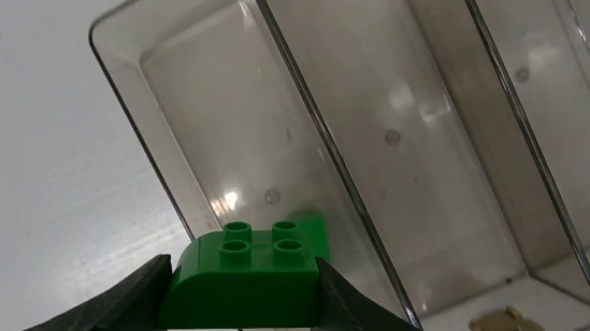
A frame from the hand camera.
| the green lego located at <242, 277> offset from gripper (L/R) | right 0.002 m |
| the green lego located at <242, 277> depth from viewpoint | 0.119 m |
